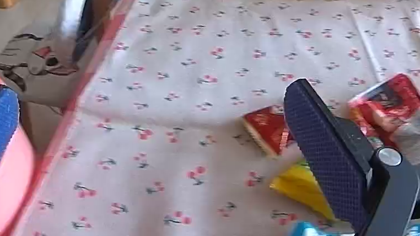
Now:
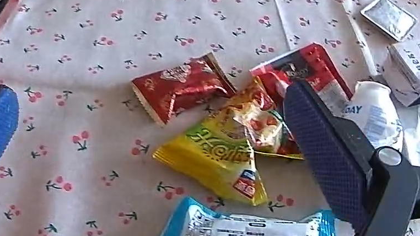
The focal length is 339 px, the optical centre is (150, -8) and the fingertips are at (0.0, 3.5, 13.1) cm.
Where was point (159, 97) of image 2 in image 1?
[271, 131]
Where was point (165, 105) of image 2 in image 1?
[277, 138]
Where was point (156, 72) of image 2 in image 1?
[265, 107]
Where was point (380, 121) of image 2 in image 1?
out of view
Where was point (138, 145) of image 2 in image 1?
[252, 177]
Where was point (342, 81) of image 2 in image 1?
out of view
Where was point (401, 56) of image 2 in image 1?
out of view
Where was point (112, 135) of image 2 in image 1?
[226, 169]
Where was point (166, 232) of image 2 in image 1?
out of view
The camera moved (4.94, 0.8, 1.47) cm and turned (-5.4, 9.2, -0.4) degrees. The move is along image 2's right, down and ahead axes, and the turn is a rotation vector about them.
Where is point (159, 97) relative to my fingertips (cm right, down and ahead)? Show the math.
In image 1: (271, 131)
Lens distortion: too large to triangulate
Depth by eye ≈ 25.3 cm
Right of the camera ≈ 0.7 cm
Down from the camera ≈ 8.2 cm
Offset = (right, down, depth) − fingertips = (0.7, 8.2, 25.3) − (0.0, 3.5, 13.1) = (0.7, 4.7, 12.2) cm
If I closed now, would that point be between the fingertips? no
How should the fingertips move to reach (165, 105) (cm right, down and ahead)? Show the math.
In image 1: (277, 138)
Lens distortion: too large to triangulate
Depth by eye ≈ 24.7 cm
Right of the camera ≈ 1.1 cm
Down from the camera ≈ 8.6 cm
Offset = (right, down, depth) − fingertips = (1.1, 8.6, 24.7) − (0.0, 3.5, 13.1) = (1.1, 5.1, 11.6) cm
If I closed now, would that point be between the fingertips? no
